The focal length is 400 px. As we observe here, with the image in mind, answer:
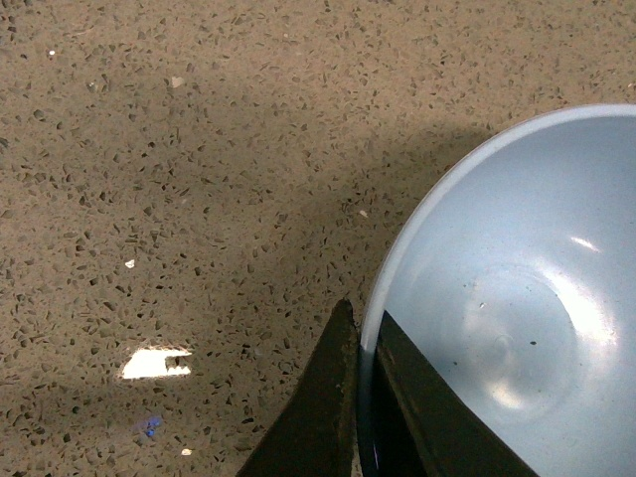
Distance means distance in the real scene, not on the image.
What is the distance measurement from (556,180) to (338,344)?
0.280 feet

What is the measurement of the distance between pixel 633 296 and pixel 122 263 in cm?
16.3

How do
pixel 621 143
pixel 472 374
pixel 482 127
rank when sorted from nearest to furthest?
pixel 621 143 → pixel 472 374 → pixel 482 127

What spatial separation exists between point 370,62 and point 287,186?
0.196ft

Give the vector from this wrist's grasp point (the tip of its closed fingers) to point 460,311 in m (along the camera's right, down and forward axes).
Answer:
(0.035, 0.003, 0.024)

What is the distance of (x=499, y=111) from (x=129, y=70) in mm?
141

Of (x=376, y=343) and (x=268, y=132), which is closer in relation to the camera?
(x=376, y=343)

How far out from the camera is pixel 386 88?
151mm

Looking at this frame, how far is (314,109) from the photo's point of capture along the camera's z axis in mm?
143

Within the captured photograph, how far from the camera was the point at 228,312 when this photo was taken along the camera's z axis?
12.7 cm

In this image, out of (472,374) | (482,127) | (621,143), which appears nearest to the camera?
(621,143)

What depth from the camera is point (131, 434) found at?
116 mm

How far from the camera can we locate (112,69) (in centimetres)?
12.9

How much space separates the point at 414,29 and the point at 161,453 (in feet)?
0.577

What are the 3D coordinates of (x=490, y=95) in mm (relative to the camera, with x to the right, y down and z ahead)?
(71, -61, 162)

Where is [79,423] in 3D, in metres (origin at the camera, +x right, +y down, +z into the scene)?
(-0.069, 0.052, 0.113)

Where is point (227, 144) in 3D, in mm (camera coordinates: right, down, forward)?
(-31, -34, 134)

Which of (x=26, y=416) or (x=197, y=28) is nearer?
(x=26, y=416)

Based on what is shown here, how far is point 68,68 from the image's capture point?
12.6 centimetres

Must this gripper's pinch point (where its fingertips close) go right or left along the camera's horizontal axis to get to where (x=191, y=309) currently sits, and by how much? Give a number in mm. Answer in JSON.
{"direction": "left", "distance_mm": 50}

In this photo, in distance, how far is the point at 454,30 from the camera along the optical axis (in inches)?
6.38

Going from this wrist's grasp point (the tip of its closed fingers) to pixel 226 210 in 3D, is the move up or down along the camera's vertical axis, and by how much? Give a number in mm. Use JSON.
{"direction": "up", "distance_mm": 30}

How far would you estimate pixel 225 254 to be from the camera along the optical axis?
0.129 meters

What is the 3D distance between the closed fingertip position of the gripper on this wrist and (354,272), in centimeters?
3.8

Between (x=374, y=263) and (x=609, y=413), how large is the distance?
0.295 ft

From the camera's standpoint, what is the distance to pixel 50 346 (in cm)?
11.4

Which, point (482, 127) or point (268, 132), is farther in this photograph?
point (482, 127)
